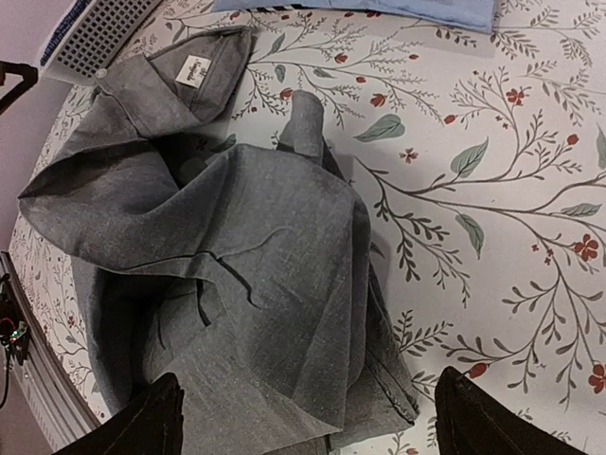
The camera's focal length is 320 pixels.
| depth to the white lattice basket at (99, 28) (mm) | 369 |
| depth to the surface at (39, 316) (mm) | 350 |
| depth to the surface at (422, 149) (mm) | 190 |
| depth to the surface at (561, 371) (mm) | 125 |
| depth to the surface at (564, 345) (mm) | 128 |
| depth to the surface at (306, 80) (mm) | 241 |
